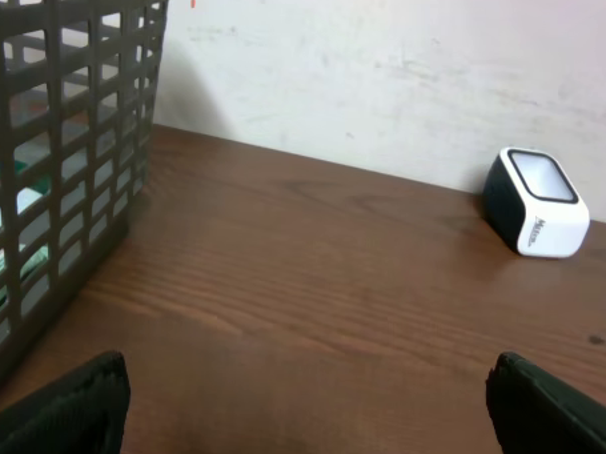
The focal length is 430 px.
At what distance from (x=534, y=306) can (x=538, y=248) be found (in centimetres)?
9.9

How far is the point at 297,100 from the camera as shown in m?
0.56

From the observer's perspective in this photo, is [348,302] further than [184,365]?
Yes

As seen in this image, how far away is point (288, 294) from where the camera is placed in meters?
0.36

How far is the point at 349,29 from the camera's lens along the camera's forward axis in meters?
0.51

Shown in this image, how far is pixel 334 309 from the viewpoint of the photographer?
360mm

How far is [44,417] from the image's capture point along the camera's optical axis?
2.75 inches

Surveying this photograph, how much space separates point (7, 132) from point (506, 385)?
203 mm

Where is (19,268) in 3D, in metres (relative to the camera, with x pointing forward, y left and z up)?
(0.228, 0.150, -0.022)

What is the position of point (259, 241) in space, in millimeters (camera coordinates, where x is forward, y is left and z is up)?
(421, 43, -14)

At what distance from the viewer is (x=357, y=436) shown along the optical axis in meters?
0.27

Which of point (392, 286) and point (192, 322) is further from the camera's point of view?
point (392, 286)

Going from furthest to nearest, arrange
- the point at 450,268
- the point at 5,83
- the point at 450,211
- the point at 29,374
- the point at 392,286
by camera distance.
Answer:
the point at 450,211 → the point at 450,268 → the point at 392,286 → the point at 29,374 → the point at 5,83

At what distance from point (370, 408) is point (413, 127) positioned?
0.39 meters

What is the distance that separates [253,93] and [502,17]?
310mm

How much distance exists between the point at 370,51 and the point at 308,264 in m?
0.28

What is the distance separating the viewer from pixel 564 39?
1.635 ft

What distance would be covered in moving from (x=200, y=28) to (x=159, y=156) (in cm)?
16.3

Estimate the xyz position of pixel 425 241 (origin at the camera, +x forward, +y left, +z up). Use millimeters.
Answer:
(477, -135, -16)

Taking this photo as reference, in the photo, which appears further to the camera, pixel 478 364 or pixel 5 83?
pixel 478 364

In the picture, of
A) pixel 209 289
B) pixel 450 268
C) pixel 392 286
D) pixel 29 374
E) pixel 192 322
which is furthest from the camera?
pixel 450 268

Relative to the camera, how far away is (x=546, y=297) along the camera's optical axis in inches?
16.89

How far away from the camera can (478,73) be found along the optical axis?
1.724ft
